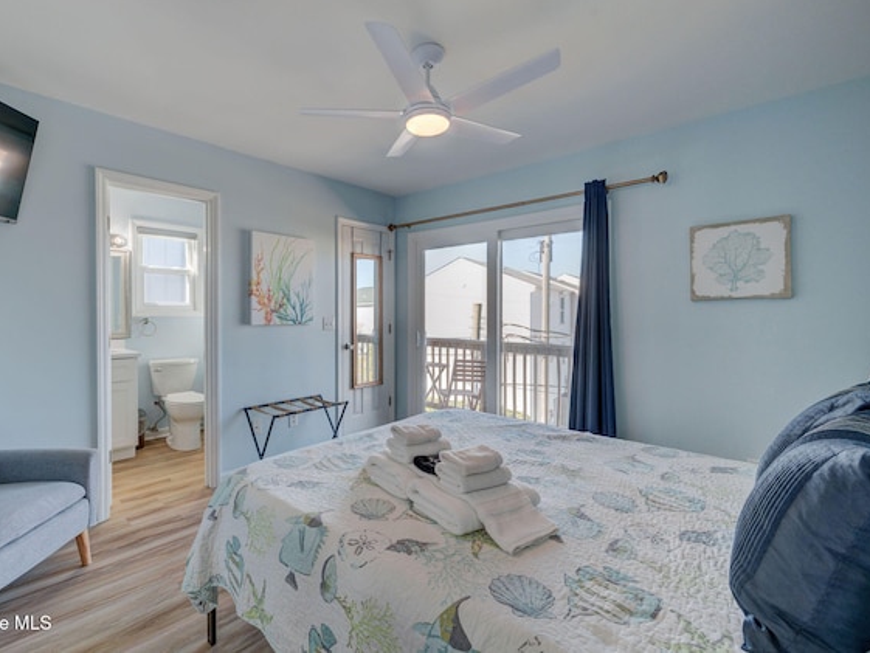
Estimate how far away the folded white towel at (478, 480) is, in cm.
135.3
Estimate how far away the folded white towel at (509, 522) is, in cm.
124.7
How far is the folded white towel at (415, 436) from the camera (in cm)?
165.2
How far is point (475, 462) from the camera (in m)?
1.366
